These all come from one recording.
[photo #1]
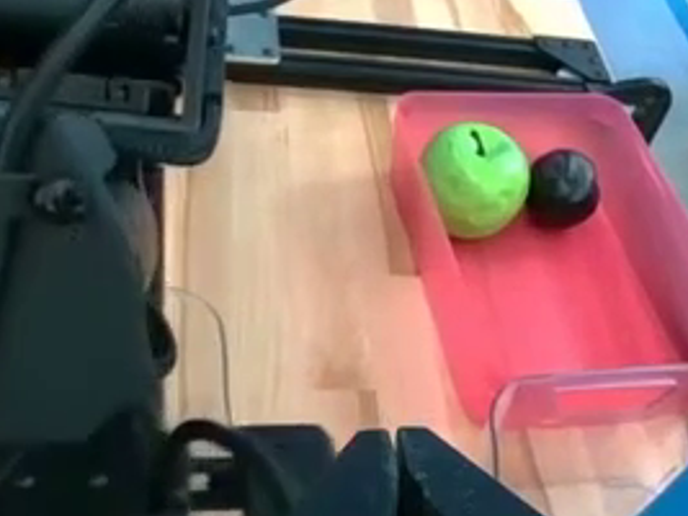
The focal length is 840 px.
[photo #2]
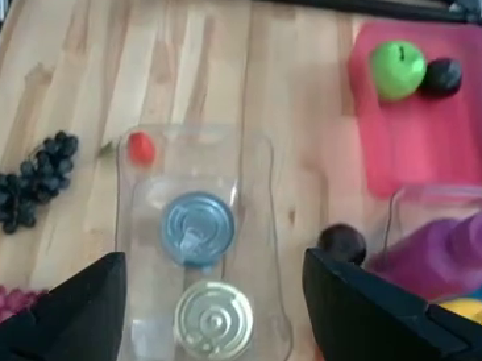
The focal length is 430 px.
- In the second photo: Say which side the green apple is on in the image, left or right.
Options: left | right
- right
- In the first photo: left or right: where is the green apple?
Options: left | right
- right
